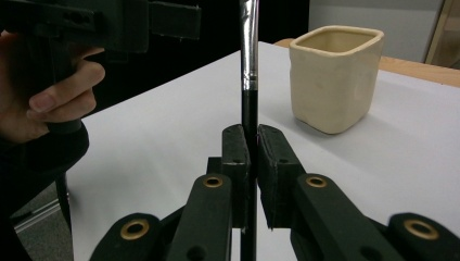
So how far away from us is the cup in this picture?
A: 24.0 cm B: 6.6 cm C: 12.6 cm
A
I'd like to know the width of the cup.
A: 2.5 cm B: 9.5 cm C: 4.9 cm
B
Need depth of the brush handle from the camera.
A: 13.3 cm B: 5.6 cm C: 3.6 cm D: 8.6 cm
D
